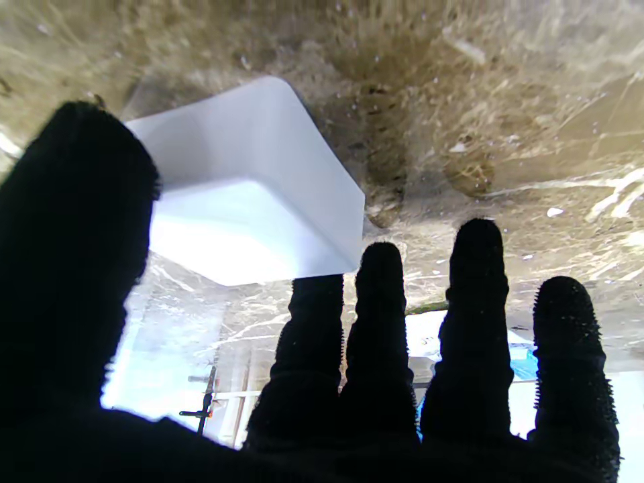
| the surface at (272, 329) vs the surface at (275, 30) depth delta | 0.275 m |
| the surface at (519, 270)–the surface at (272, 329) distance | 0.239 m |
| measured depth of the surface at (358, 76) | 0.088 m |
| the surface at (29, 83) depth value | 0.102 m |
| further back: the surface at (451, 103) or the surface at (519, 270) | The surface at (519, 270) |
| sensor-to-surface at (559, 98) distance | 0.087 m |
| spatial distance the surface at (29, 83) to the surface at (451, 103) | 0.108 m |
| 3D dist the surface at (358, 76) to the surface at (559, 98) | 0.051 m |
